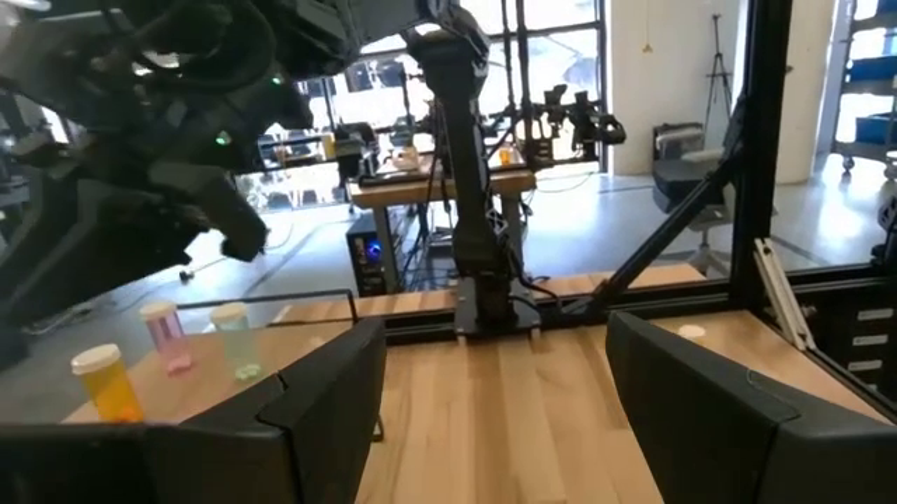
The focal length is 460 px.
in-plane offset from the gripper axis to the white cap at <98, 357>: 25 centimetres to the left and 11 centimetres down.
the pink bottle L-R distance from jaws: 26 centimetres to the left.
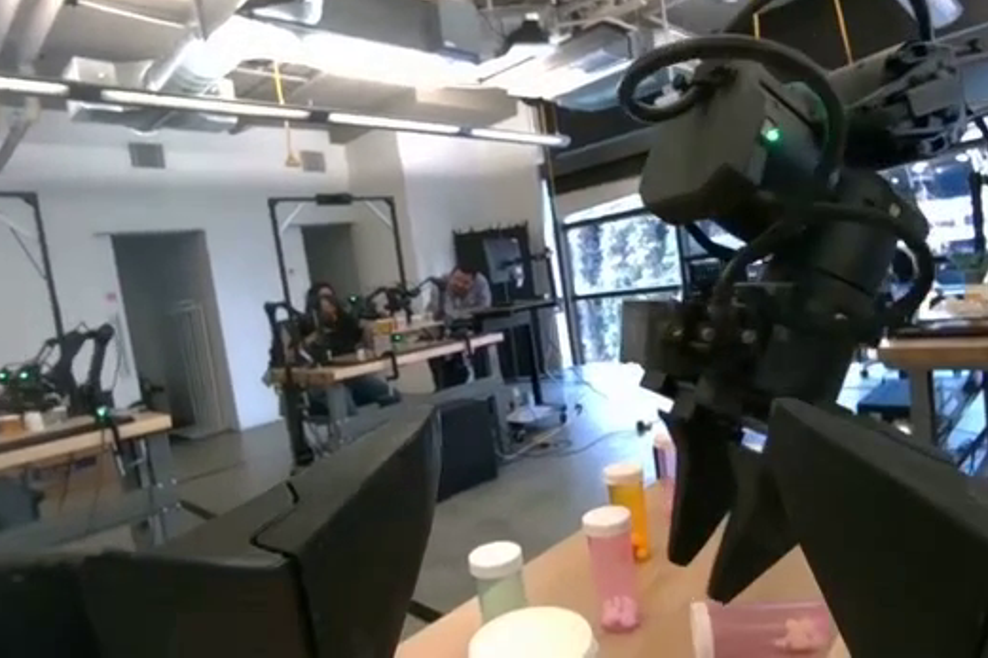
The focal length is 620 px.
in-plane offset from the gripper axis to the white cap at <495, 560>: 4 centimetres to the left and 16 centimetres down.
the pink bottle at <605, 522> L-R distance from jaws: 2 centimetres to the right.
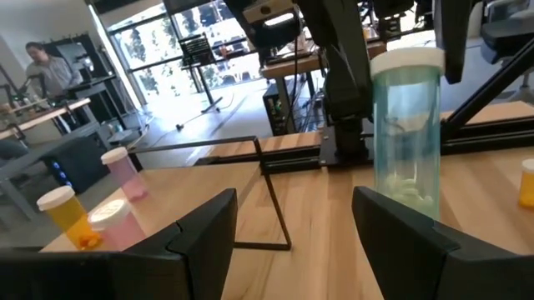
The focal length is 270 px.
in-plane offset from the gripper axis to the pink bottle at <112, 220>: 12 centimetres to the left and 5 centimetres down.
the white cap at <60, 195> L-R distance from jaws: 20 centimetres to the left.
